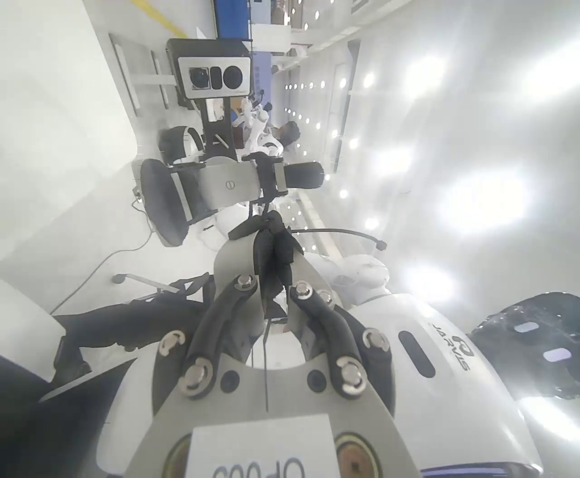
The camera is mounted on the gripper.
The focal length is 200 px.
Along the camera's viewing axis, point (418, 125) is 366.6 cm out.
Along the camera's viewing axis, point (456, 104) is 308.5 cm out.
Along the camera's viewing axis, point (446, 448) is 25.7 cm out.
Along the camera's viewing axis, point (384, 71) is 420.0 cm out.
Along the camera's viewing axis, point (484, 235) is 287.2 cm out.
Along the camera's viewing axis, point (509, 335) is 40.4 cm out.
